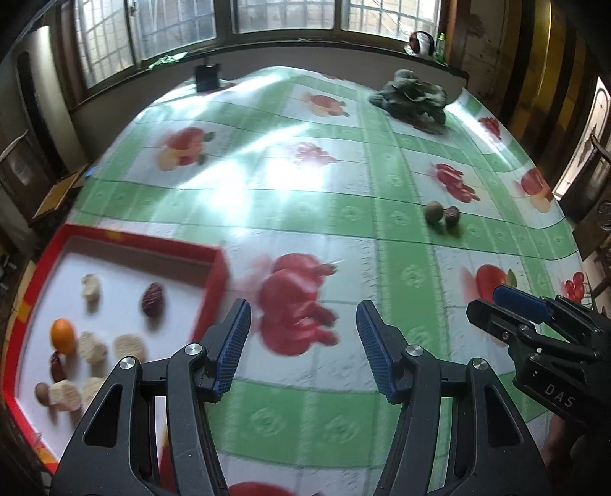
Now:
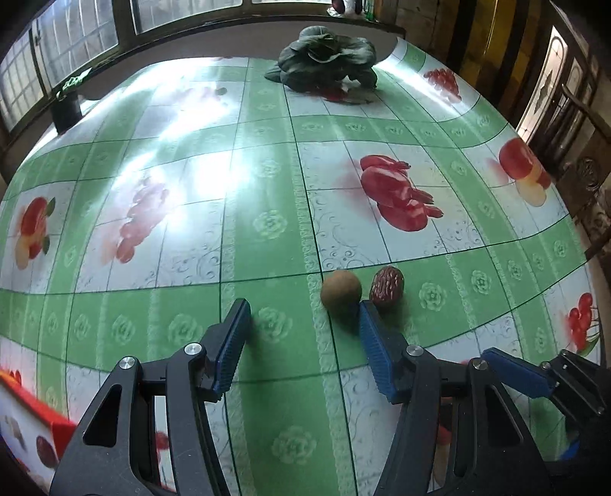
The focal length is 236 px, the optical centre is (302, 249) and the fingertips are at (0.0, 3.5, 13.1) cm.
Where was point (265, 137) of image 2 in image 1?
[381, 140]
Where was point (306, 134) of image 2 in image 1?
[404, 144]
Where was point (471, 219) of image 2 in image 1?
[496, 207]
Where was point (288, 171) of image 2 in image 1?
[399, 160]
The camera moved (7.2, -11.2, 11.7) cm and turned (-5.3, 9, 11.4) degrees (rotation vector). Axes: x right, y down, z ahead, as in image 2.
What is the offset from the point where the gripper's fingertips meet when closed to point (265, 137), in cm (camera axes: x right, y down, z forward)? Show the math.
Same point in image 1: (381, 140)
Lens distortion: too large to triangulate
Depth ≈ 21.9 cm
Right of the camera ≈ -3.7 cm
Down from the camera ≈ -11.5 cm
From the fingertips = (right, down, depth) − fingertips = (-3.7, -11.5, 21.9) − (0.0, 3.5, 13.1) = (-3.7, -15.0, 8.8) cm
Would closing now pinch that exact spot? no
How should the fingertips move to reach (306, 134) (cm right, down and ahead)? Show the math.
Same point in image 1: (404, 144)
Lens distortion: too large to triangulate
Depth ≈ 22.3 cm
Right of the camera ≈ 0.3 cm
Down from the camera ≈ -11.9 cm
From the fingertips = (right, down, depth) − fingertips = (0.3, -11.9, 22.3) − (0.0, 3.5, 13.1) = (0.3, -15.4, 9.2) cm
Would closing now pinch that exact spot? no
